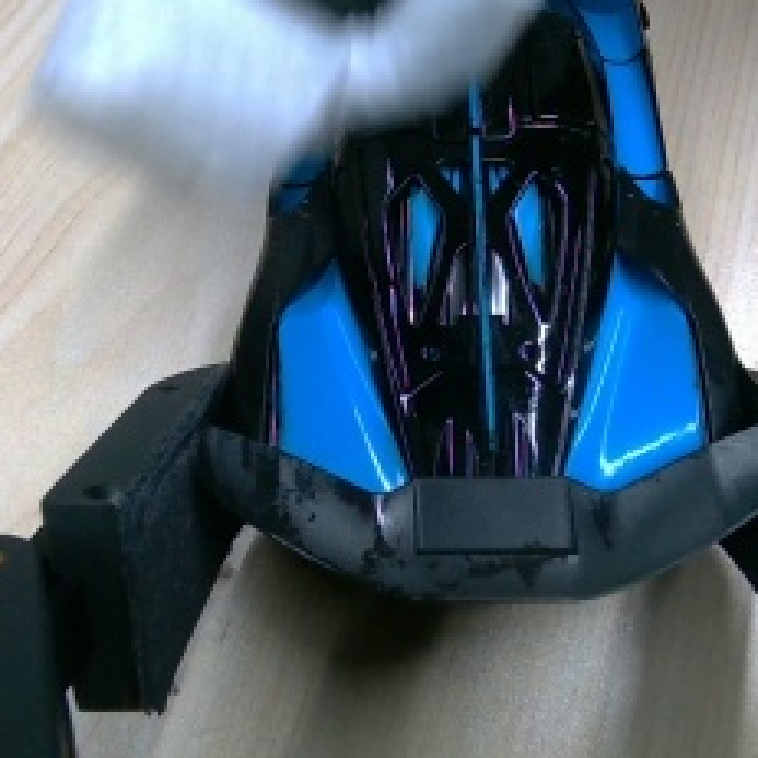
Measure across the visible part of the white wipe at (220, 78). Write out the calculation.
True span: about 5.0 cm
Edges: (37, 78), (470, 78)
Span in the image = 470 - 37 = 433 px
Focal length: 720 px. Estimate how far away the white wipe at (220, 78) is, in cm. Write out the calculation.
Depth = focal length * true span / span in the image = 720 * 5.0 / 433 = 8.3 cm
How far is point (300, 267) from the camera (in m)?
0.086
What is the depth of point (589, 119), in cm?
9.1
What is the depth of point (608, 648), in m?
0.101
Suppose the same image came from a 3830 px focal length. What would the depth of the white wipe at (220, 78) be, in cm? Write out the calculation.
Depth = focal length * true span / span in the image = 3830 * 5.0 / 433 = 44.2 cm
